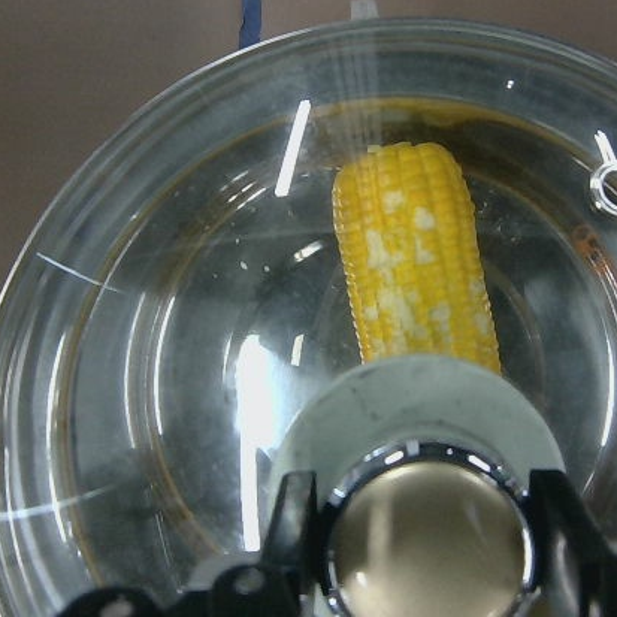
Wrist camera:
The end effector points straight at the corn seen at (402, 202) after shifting 0 in to the left and 3 in up.
